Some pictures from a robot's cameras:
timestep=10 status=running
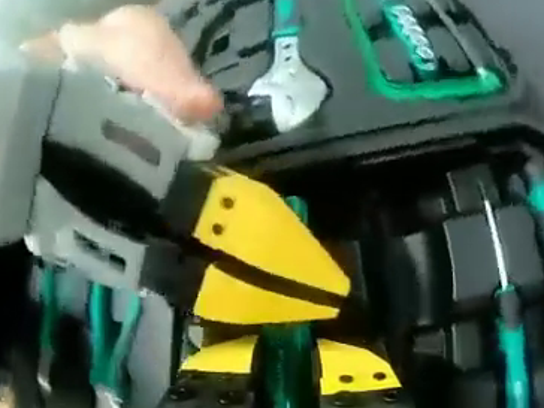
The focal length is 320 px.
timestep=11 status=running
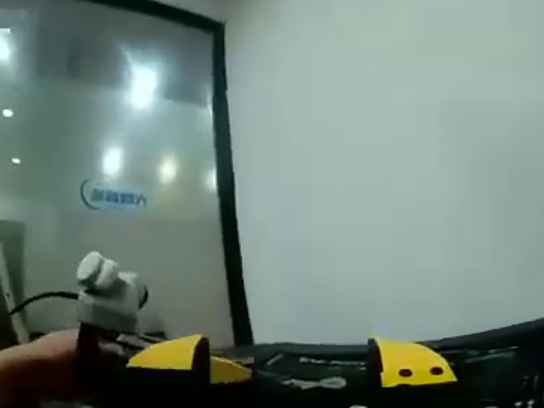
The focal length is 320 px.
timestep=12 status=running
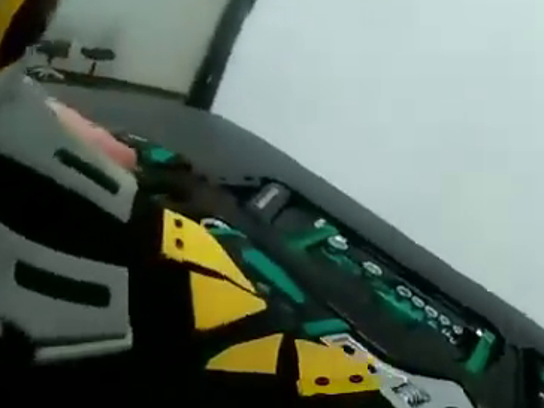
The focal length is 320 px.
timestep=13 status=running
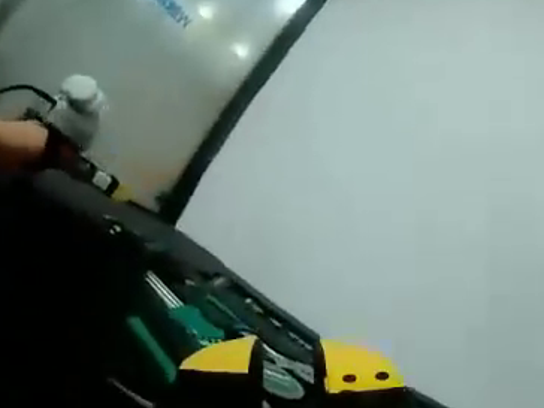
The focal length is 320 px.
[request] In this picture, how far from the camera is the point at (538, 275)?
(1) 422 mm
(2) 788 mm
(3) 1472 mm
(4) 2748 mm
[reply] (1)
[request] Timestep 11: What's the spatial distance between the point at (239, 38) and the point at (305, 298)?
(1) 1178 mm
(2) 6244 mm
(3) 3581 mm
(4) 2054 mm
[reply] (1)
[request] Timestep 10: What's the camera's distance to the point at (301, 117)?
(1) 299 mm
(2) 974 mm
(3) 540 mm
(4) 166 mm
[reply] (4)
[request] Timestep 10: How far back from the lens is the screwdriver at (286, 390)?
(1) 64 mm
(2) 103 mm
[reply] (2)
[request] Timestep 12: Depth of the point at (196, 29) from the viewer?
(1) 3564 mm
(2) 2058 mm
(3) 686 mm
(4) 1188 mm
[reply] (3)
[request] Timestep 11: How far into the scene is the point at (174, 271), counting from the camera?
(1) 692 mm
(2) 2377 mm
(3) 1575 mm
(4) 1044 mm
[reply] (4)
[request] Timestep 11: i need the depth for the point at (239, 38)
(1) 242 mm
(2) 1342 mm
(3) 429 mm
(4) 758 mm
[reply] (2)
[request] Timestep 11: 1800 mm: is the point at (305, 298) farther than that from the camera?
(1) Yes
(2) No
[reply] (2)
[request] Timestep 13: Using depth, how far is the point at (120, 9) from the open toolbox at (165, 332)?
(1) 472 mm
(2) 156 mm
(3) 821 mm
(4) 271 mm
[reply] (3)
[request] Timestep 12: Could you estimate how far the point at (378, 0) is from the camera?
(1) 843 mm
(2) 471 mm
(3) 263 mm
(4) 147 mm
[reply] (2)
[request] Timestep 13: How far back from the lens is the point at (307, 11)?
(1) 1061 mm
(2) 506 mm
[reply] (1)
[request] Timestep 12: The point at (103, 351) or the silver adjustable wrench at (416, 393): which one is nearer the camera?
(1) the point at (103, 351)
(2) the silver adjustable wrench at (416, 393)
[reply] (1)
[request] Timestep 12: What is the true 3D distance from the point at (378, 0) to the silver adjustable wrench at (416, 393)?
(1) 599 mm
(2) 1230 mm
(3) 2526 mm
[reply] (1)
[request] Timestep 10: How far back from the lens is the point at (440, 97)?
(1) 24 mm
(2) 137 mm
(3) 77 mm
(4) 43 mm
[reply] (2)
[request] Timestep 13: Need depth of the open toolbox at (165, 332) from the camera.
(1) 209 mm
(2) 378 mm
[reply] (1)
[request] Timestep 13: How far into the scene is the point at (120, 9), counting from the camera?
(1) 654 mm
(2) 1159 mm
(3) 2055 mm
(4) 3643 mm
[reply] (1)
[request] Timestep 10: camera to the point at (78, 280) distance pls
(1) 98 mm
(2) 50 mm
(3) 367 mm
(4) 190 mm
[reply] (4)
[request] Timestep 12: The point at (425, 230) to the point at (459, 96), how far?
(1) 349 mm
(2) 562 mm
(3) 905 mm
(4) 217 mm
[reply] (4)
